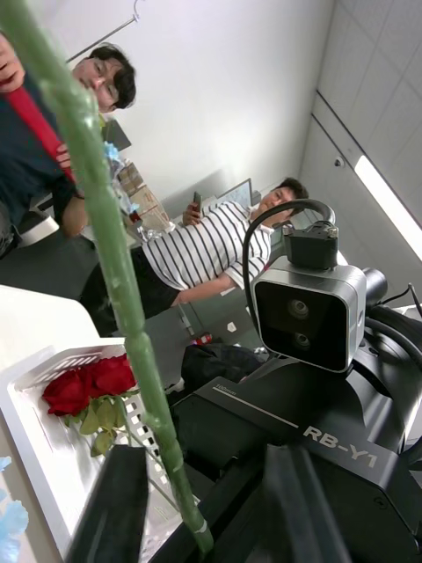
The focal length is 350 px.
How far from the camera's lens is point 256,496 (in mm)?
134

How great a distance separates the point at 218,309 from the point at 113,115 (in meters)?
3.699

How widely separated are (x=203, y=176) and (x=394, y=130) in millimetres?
1809

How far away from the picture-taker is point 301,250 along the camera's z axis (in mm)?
141

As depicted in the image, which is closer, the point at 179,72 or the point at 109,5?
the point at 109,5

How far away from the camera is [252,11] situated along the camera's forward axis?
2340mm

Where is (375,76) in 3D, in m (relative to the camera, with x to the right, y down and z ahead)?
(1.314, -1.614, 2.687)

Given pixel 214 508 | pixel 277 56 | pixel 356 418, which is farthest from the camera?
pixel 277 56

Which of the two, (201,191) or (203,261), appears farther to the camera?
(201,191)

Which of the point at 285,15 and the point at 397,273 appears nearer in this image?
the point at 285,15

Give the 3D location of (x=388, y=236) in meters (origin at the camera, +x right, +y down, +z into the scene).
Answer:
(1.968, -0.499, 3.769)

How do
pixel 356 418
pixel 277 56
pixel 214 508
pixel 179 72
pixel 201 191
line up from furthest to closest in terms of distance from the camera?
pixel 201 191
pixel 277 56
pixel 179 72
pixel 356 418
pixel 214 508

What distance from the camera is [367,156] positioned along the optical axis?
3.290m

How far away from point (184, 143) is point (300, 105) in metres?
1.375

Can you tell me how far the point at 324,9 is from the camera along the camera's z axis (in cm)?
265.2

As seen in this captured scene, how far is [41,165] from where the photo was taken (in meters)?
1.012

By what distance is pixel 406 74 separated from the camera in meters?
2.419

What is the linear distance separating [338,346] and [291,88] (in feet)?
12.066

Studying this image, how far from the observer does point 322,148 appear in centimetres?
398.3

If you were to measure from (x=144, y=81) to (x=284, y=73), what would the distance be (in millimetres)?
1370

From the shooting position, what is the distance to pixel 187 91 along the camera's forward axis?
2.619 meters

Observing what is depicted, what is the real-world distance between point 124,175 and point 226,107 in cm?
111.0

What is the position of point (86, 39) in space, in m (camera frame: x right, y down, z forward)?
(-0.666, -1.320, 1.853)
